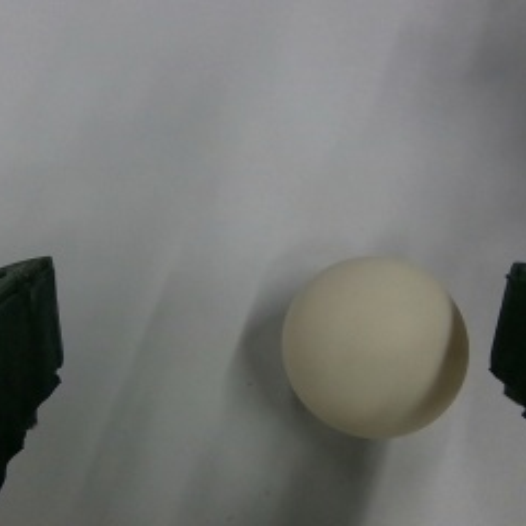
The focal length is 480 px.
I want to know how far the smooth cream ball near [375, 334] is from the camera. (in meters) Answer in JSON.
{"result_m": 0.091}
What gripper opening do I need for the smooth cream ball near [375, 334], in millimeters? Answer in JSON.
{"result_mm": 37}
